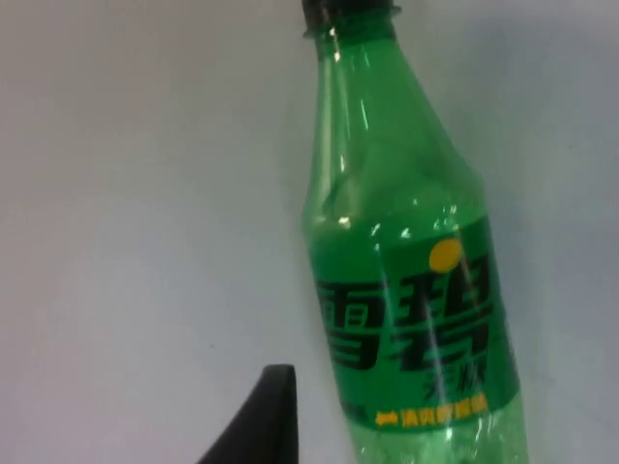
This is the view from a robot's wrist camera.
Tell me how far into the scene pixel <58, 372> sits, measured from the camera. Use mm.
From the lens, pixel <58, 372> is about 241 mm away.
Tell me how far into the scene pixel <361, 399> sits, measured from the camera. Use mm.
From the lens, pixel <361, 399> is about 194 mm away.
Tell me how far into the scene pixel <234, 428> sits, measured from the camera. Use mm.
From the lens, pixel <234, 428> is about 91 mm away.
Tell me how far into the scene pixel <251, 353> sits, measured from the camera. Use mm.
From the lens, pixel <251, 353> is about 241 mm away.
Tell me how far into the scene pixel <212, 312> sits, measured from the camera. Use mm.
From the lens, pixel <212, 312> is about 238 mm away.
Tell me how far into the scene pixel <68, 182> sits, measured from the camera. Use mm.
From the lens, pixel <68, 182> is about 229 mm away.
